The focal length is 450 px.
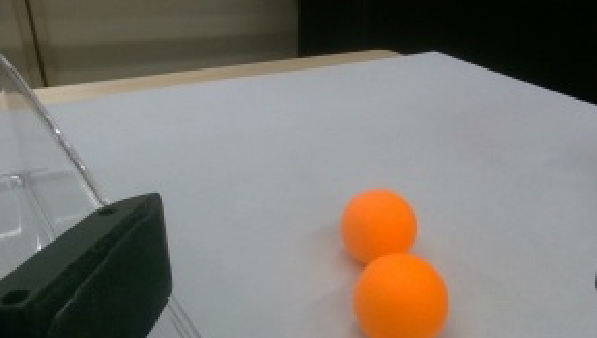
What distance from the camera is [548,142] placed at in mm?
406

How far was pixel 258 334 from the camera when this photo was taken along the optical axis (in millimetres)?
196

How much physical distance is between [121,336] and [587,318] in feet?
0.754

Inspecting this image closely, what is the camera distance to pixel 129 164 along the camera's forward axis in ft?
1.030

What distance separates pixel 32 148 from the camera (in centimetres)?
24.0

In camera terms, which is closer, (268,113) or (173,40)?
(268,113)

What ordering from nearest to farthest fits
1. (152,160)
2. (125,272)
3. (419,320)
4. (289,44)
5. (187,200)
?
(125,272), (419,320), (187,200), (152,160), (289,44)

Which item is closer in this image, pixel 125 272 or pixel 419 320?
pixel 125 272

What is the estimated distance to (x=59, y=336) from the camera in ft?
0.188

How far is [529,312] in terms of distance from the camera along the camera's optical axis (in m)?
0.215

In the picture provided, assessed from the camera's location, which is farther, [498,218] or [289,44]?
[289,44]

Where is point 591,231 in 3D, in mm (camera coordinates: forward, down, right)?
(281, 41, 195)

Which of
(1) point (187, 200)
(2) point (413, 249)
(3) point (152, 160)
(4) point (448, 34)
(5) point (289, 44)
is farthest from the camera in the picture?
(5) point (289, 44)

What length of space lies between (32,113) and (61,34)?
4.471 ft

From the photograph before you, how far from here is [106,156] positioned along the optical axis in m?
0.321

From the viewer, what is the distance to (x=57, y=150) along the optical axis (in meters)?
0.173

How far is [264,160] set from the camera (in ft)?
1.091

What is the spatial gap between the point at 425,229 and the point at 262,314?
120 millimetres

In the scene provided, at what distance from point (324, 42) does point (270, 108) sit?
1.102 metres

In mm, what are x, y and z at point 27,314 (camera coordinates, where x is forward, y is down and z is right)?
(54, 17, -31)

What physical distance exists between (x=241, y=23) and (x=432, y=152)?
1.467 meters

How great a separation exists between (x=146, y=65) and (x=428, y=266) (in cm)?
153.6

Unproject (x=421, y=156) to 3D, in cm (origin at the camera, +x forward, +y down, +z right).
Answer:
(36.0, -1.0, 10.1)
